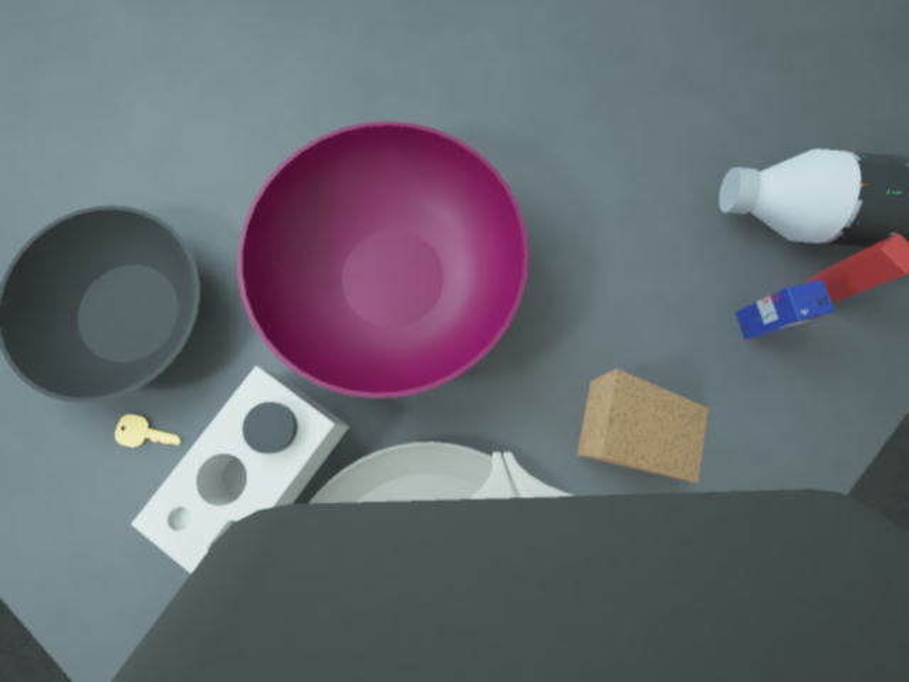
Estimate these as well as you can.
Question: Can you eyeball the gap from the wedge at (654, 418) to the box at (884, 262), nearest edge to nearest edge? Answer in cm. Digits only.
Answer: 11.5

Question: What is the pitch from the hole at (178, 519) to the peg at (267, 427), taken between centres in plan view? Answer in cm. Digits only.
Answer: 7.5

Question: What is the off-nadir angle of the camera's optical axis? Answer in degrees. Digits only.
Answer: 11

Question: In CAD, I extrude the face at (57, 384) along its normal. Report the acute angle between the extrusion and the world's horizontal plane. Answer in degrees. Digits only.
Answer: 30

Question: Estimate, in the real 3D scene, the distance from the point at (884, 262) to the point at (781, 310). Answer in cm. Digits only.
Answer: 6.2

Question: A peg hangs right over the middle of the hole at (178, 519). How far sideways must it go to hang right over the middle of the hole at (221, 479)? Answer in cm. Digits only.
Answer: 3.3

